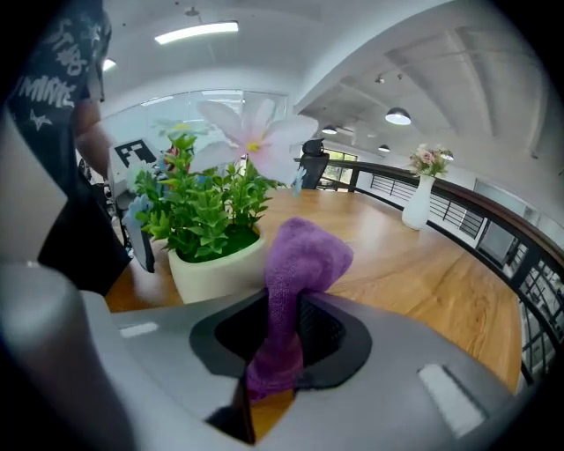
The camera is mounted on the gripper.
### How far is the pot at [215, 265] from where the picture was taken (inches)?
Depth: 4.0 in.

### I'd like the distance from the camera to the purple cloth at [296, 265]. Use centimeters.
The camera is 10.1 cm from the purple cloth at [296, 265].

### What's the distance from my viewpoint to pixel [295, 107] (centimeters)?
That's 231.5 cm.

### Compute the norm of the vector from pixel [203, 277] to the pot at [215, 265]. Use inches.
About 0.7 in, straight-line.

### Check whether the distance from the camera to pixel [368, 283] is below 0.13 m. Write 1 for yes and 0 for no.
0

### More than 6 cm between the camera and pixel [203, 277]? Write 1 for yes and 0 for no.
1

